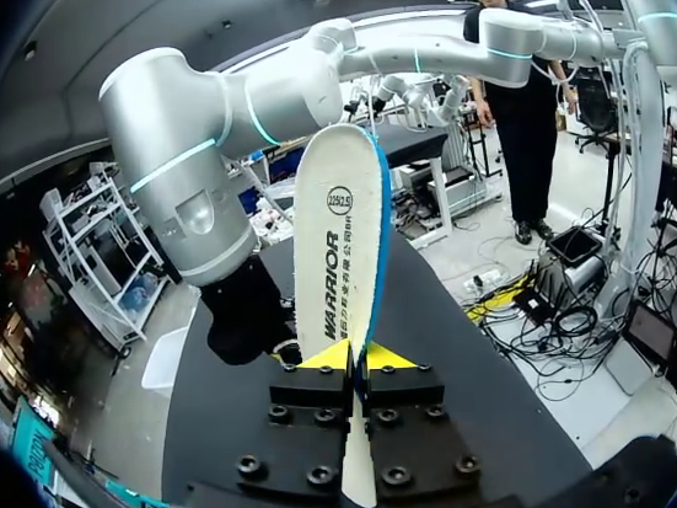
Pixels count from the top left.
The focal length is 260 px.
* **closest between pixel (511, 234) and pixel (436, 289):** pixel (436, 289)
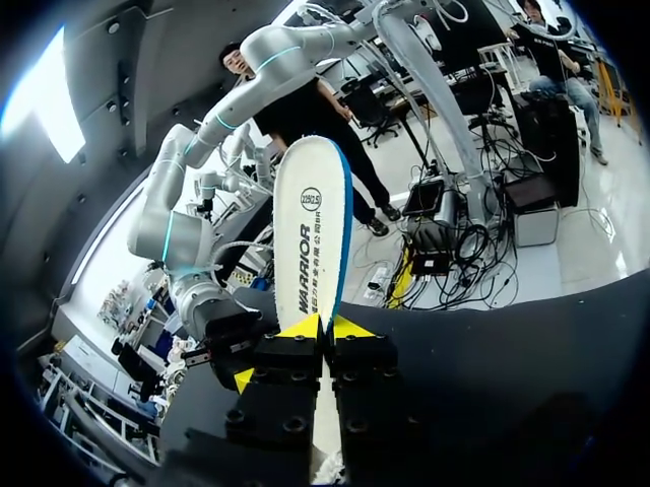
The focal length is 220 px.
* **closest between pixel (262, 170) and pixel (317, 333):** pixel (317, 333)
